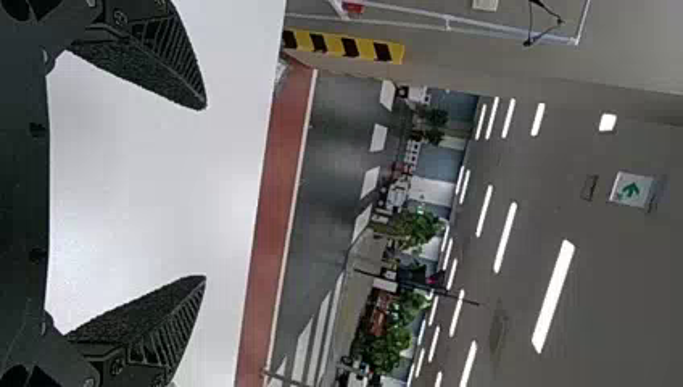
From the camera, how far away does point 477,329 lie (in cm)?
654.7

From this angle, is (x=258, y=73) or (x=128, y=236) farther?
(x=258, y=73)

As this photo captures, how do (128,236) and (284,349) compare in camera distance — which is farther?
(284,349)

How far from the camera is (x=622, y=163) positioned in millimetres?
3019

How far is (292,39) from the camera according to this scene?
2.074 m

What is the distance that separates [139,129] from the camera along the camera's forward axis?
1.012ft

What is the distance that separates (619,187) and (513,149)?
15.804 feet

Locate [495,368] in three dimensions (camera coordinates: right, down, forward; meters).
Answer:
(2.263, 2.598, 5.098)

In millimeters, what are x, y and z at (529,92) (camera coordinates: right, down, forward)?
(1171, -621, 2166)

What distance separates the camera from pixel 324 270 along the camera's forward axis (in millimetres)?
5157

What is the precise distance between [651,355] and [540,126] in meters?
4.203

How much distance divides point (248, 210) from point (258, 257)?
7.998 ft

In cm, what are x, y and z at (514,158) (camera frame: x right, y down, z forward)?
(337.8, -65.0, 678.7)

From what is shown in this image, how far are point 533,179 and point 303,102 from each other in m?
4.089

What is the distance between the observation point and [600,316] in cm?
285.6

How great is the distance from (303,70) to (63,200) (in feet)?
9.036

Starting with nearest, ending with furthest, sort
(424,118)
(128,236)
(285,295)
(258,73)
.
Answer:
(128,236) < (258,73) < (285,295) < (424,118)

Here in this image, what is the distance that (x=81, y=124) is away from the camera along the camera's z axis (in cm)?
25.8

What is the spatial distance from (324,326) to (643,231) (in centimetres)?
468.9

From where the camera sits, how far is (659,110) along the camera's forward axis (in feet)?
6.379

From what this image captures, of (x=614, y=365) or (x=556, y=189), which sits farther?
(x=556, y=189)

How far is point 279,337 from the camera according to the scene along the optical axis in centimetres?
377.3

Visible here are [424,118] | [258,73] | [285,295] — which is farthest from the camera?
[424,118]
